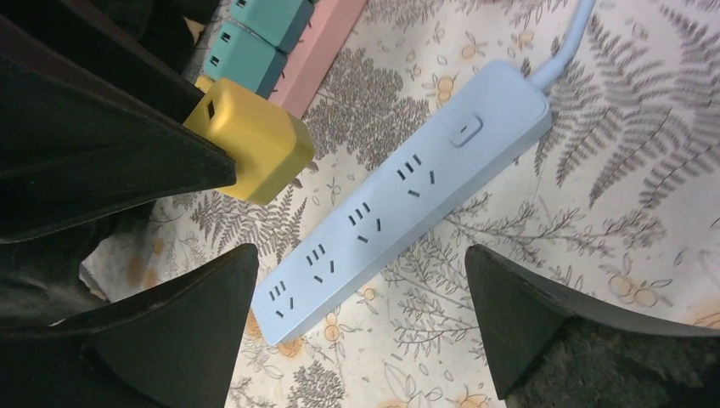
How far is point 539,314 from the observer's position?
8.8 cm

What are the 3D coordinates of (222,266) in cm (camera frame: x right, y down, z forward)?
(-4.5, 1.8, 11.6)

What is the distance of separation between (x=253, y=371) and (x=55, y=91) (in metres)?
0.26

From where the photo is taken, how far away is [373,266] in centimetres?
22.6

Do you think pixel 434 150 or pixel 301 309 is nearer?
pixel 434 150

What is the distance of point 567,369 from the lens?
0.252 feet

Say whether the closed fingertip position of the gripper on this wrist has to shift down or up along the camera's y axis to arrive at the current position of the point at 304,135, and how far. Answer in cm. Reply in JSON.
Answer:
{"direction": "up", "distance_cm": 5.0}

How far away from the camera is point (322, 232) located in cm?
24.0

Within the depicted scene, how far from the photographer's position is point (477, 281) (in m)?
0.14

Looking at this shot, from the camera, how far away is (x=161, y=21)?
0.36 meters

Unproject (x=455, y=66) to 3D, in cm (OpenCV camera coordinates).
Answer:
(5.9, -9.1, 23.4)

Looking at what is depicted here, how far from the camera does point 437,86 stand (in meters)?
0.24

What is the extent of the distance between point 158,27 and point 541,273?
40.0cm

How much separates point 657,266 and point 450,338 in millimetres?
108

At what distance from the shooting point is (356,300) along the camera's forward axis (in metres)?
0.25

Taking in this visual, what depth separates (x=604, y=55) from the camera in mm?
188

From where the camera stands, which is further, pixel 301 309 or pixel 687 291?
pixel 301 309

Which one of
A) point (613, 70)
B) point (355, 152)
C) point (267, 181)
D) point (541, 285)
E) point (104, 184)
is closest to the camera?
point (541, 285)

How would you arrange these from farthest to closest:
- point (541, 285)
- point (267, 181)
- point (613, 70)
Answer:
point (613, 70) → point (267, 181) → point (541, 285)

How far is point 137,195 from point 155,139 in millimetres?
25

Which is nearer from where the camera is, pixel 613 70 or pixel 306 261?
pixel 613 70

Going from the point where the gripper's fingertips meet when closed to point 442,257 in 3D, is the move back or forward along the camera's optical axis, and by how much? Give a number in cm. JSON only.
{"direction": "forward", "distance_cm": 7.2}

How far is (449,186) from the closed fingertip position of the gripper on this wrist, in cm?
7.2

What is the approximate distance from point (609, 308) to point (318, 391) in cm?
22.2

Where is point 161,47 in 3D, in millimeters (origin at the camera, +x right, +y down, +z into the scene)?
(-206, -164, 371)

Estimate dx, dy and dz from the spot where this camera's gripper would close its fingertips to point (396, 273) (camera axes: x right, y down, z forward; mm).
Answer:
(22, 24, 88)
